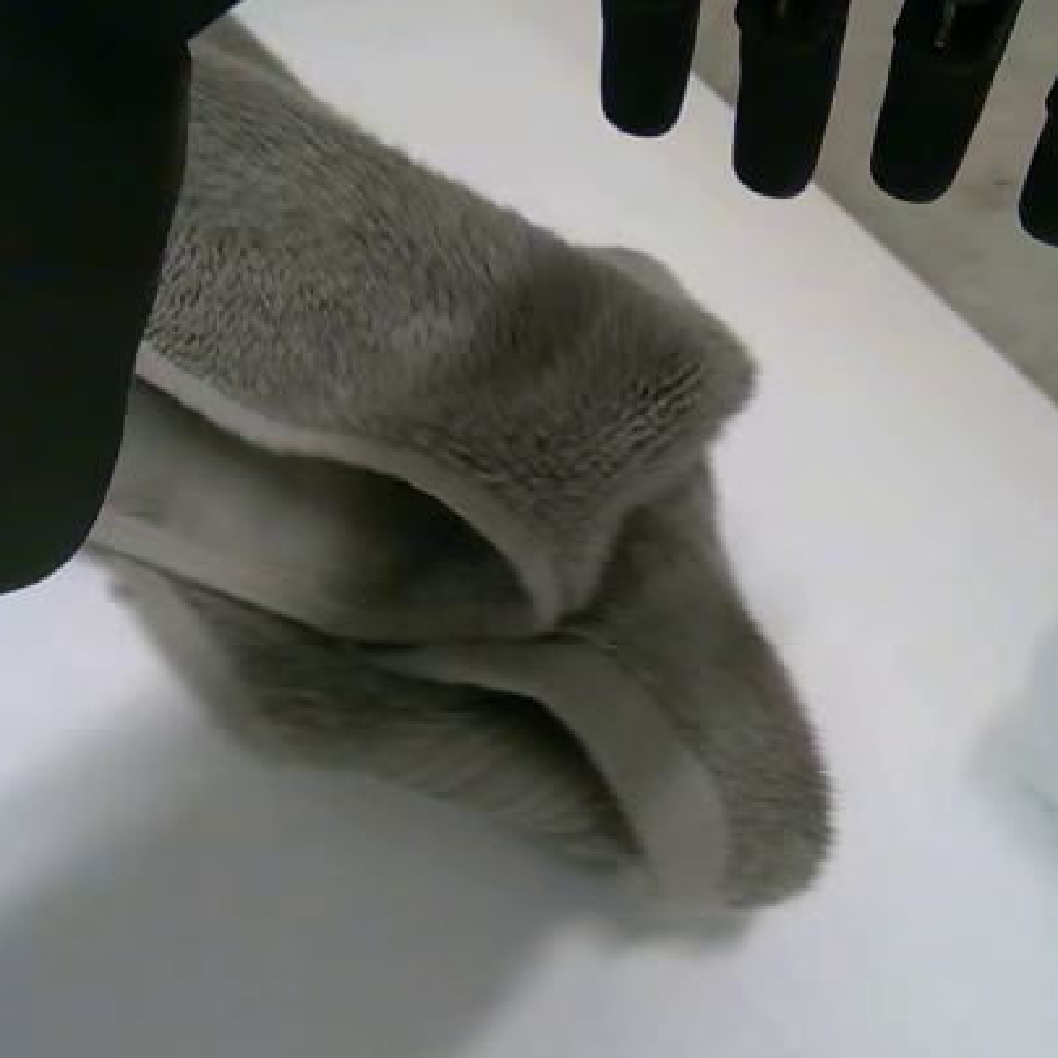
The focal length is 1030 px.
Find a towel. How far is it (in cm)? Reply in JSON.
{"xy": [411, 513], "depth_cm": 23.5}
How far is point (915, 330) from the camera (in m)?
0.60
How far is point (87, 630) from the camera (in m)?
0.20
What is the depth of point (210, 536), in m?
0.22
